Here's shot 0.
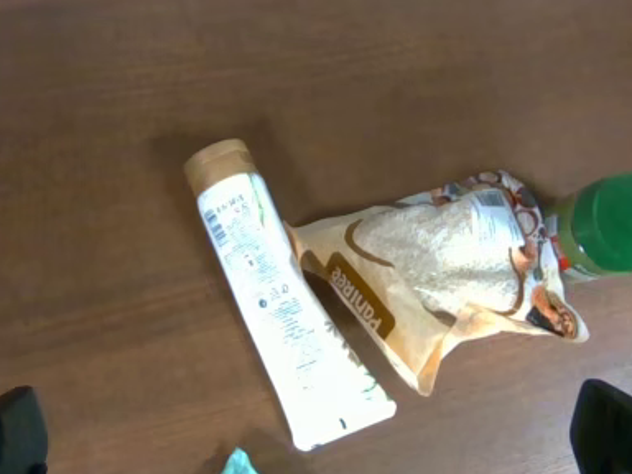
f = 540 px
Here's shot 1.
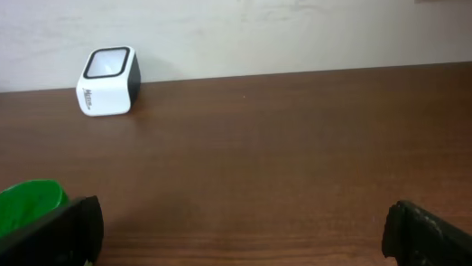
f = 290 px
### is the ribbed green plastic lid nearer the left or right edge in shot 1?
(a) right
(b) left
(b)

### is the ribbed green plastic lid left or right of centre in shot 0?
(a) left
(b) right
(b)

